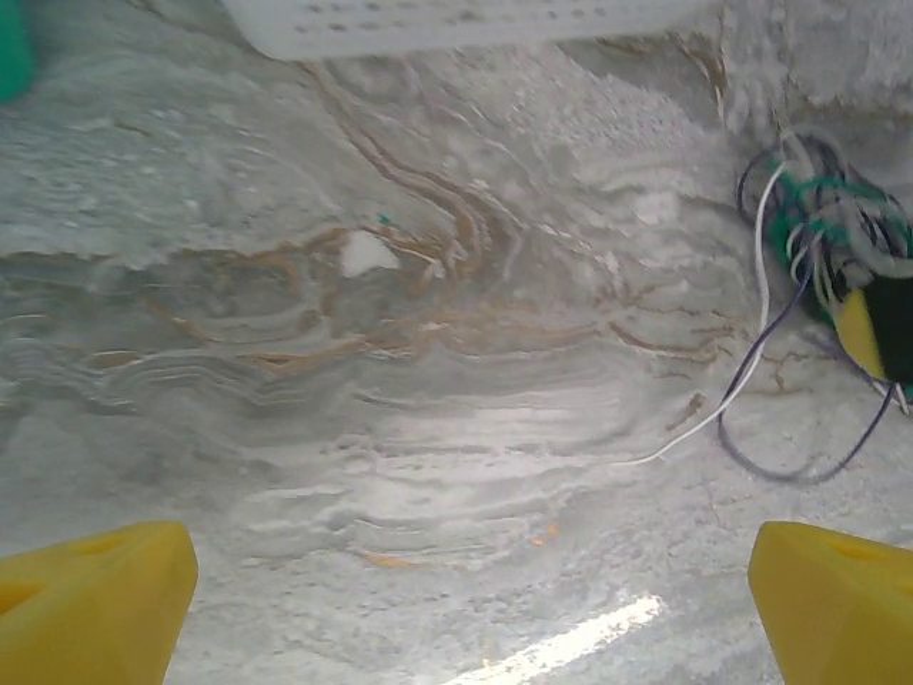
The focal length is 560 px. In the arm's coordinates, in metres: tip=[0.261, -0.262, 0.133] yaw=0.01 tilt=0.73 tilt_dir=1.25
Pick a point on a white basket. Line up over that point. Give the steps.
White basket: pixel (290, 29)
Where the gripper would land: (383, 513)
Gap right in the image ≈ -0.041 m
Gap up in the image ≈ 0.158 m
Image right, in the arm's axes = (cos(yaw), sin(yaw)) = (cos(0.01), sin(0.01)) = (1.000, 0.010)
Image up, in the arm's axes = (-sin(yaw), cos(yaw)) = (-0.010, 1.000)
Move = gap right × image right + gap up × image up = -0.041 × (1.000, 0.010) + 0.158 × (-0.010, 1.000) = (-0.043, 0.158) m
Goal = tip + move = (0.261, -0.262) + (-0.043, 0.158) = (0.218, -0.104) m
Distance to move = √((-0.043)² + 0.158²) = 0.164 m
Lined up before moving (within 0.02 m)? 0.164 ≥ 0.02, so no
